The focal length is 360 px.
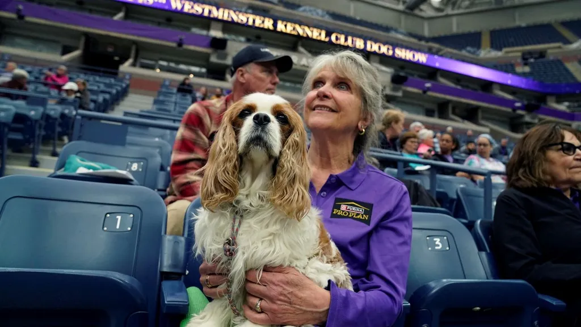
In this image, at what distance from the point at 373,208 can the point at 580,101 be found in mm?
33137

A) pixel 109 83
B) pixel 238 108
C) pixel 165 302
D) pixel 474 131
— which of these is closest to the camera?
pixel 165 302

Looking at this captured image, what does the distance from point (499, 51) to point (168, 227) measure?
3434 centimetres

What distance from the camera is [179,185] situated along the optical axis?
2.24 m

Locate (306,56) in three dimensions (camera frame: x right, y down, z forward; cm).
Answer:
(88, -582, 1959)

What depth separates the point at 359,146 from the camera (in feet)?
5.96

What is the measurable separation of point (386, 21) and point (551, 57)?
1295 centimetres

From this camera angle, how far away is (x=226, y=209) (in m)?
1.25

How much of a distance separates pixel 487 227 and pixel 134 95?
14.8m

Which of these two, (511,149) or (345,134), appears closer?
(345,134)

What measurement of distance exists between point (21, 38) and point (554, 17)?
36590 mm

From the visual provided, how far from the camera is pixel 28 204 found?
1.45 metres

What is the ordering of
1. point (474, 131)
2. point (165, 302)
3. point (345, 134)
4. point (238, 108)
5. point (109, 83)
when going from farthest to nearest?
point (474, 131) > point (109, 83) > point (345, 134) > point (238, 108) > point (165, 302)

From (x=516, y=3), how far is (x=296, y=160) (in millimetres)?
37103

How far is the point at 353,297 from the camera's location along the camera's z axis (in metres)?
1.21

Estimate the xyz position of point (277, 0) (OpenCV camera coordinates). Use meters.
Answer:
(-0.90, -11.51, 25.42)

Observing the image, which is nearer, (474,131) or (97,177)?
(97,177)

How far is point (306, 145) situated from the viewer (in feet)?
4.50

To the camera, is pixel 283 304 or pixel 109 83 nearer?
pixel 283 304

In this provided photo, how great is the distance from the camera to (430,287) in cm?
147

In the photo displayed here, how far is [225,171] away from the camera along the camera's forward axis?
1.25 metres

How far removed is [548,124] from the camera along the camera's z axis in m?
2.23

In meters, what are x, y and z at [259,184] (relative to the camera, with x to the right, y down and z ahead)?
(-0.11, 0.08, 1.29)
